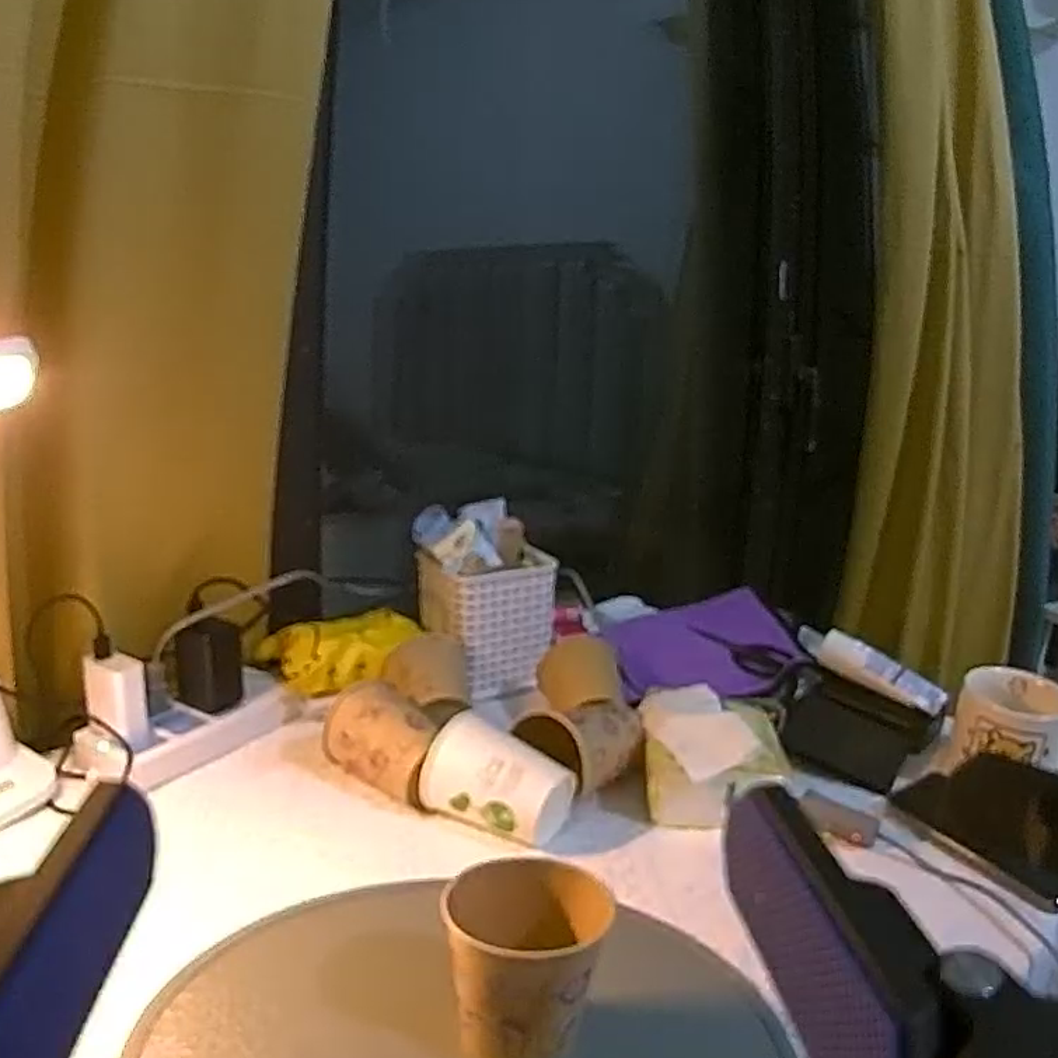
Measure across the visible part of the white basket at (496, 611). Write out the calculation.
True span ~ 11.2 cm
Opposite edges: (427, 626), (553, 621)
Span in the image = sqrt((553 - 427)**2 + (626 - 621)**2) = 126 px
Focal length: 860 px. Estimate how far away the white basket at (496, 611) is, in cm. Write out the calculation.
Depth = focal length * true span / span in the image = 860 * 11.2 / 126 = 76.4 cm
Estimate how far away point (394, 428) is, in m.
0.867
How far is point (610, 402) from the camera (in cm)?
118.0
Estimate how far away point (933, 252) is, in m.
1.063
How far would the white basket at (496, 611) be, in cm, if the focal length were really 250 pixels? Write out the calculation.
Depth = focal length * true span / span in the image = 250 * 11.2 / 126 = 22.2 cm
